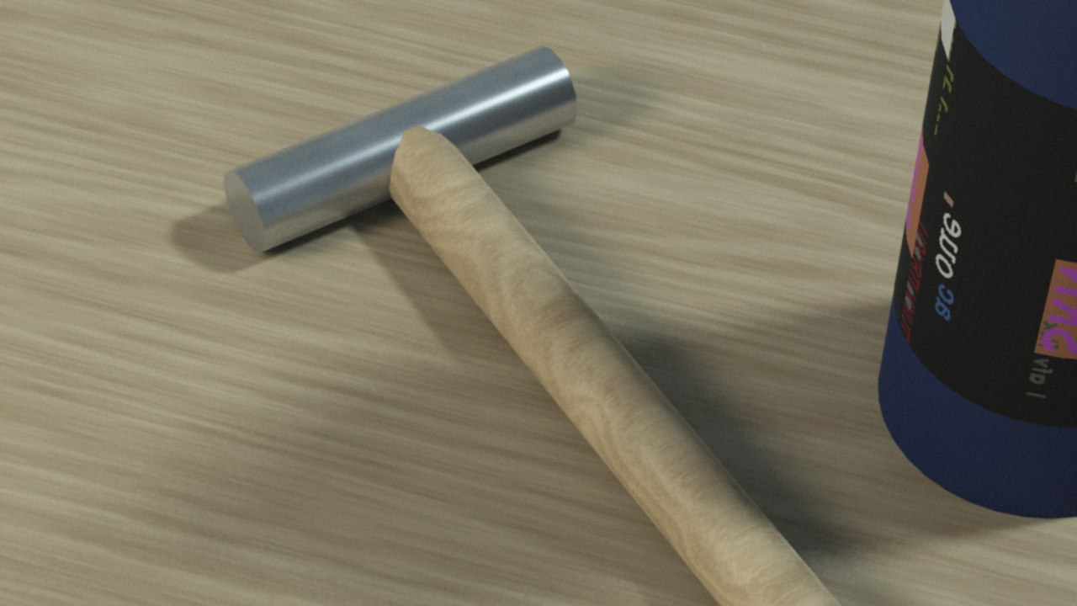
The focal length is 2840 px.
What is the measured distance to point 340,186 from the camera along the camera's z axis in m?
0.85

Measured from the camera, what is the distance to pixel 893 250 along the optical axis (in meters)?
0.87

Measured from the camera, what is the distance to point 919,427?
80.0 centimetres

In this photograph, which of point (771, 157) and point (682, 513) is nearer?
point (682, 513)

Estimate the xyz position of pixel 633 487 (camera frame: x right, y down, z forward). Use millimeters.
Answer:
(26, 51, 785)

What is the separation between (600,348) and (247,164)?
127 mm

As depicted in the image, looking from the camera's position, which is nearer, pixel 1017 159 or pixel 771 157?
pixel 1017 159

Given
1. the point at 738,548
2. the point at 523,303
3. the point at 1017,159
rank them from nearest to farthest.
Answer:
1. the point at 1017,159
2. the point at 738,548
3. the point at 523,303

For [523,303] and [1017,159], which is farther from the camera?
[523,303]

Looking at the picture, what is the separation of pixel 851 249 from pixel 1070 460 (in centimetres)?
11.7

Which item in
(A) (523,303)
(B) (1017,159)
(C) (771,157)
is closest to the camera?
(B) (1017,159)

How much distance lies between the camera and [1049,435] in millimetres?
773

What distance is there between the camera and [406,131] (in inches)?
33.92

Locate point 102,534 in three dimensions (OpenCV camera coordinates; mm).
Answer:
(-121, 64, 787)

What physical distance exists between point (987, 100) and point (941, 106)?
0.03 m

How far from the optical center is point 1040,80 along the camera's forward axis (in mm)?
687

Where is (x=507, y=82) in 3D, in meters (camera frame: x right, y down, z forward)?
(-0.009, -0.068, 0.876)

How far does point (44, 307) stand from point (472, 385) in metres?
0.13

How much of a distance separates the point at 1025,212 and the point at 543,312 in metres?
0.16

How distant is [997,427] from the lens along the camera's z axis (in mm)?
777

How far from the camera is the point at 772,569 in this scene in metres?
0.75

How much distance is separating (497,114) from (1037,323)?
0.667 feet

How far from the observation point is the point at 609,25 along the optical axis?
0.93 m
